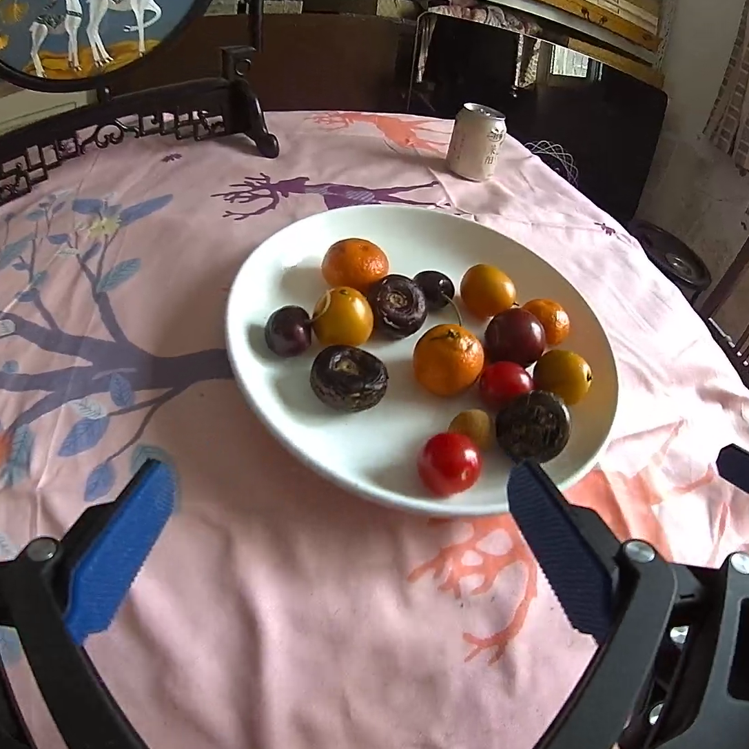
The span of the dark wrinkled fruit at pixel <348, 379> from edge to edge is 0.041 m.
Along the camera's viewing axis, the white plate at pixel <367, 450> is 0.215 m out.
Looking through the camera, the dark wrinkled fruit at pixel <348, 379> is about 0.221 m away.
